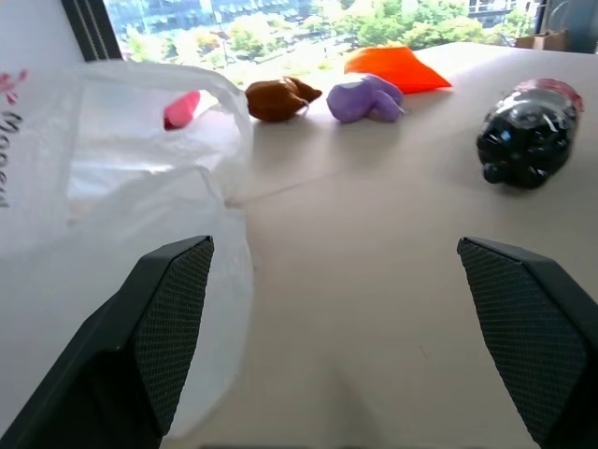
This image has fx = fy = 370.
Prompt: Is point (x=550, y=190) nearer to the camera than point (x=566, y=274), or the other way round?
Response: point (x=566, y=274)

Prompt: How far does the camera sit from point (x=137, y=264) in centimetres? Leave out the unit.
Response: 7.5

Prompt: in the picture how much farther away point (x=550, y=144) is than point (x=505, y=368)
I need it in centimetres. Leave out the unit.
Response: 17.0

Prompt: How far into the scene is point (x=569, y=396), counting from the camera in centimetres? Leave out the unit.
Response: 6.1

